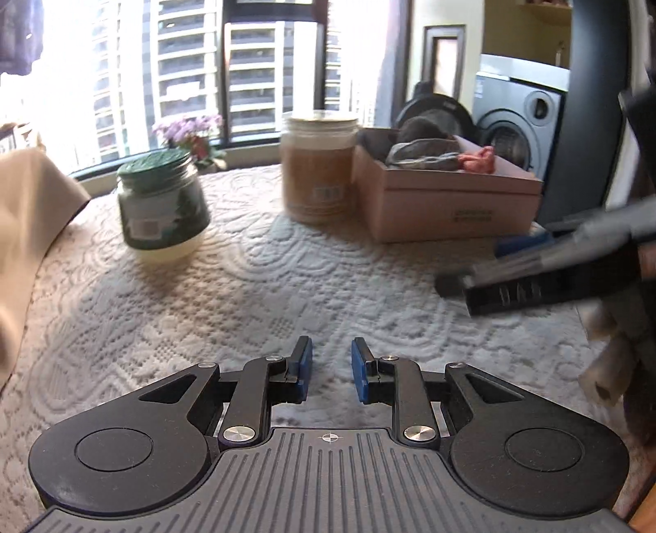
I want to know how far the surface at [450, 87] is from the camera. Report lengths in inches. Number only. 67.5
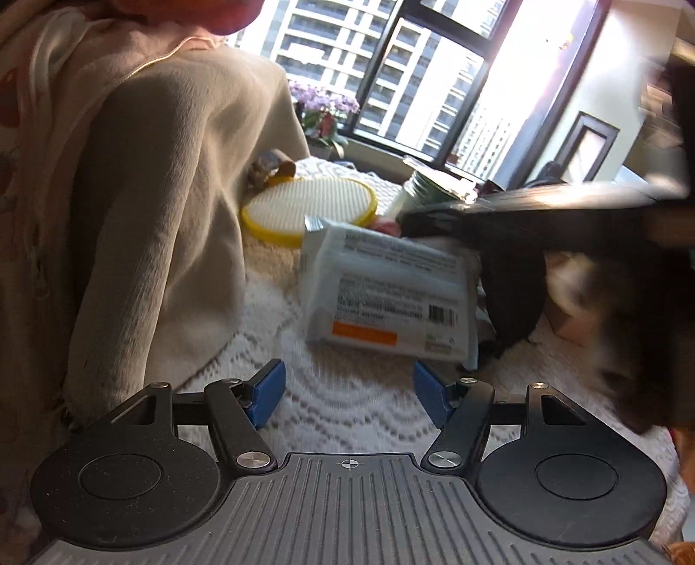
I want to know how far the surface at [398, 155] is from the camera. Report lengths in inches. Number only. 83.4
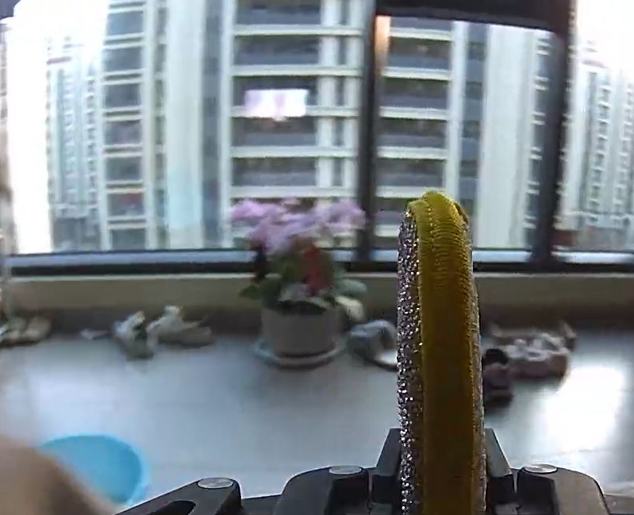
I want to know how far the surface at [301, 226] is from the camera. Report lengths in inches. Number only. 72.0
